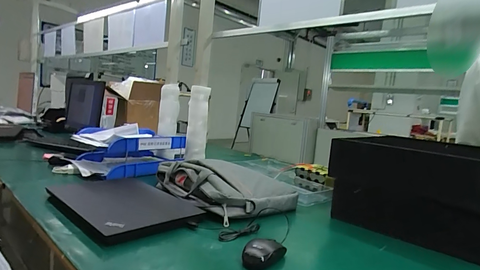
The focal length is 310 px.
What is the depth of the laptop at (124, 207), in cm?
78.2
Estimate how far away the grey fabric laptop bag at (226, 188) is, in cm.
95.5
